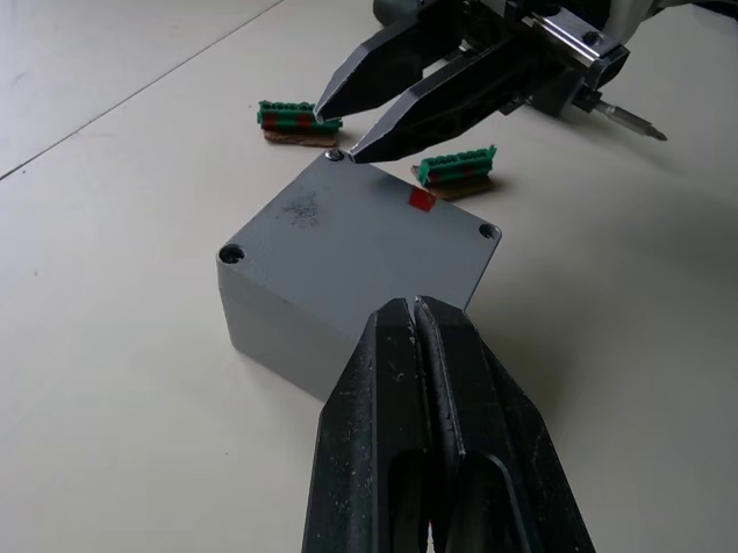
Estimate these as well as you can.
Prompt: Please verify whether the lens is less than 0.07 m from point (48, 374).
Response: No.

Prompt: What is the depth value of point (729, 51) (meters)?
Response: Roughly 0.444 m from the viewpoint.

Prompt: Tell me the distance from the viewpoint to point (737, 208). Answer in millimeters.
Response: Its depth is about 294 mm.

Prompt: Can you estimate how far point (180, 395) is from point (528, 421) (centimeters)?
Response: The distance is about 14.3 cm.

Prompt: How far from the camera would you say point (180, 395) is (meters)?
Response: 0.171 m, roughly.

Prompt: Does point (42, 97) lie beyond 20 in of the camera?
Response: No.

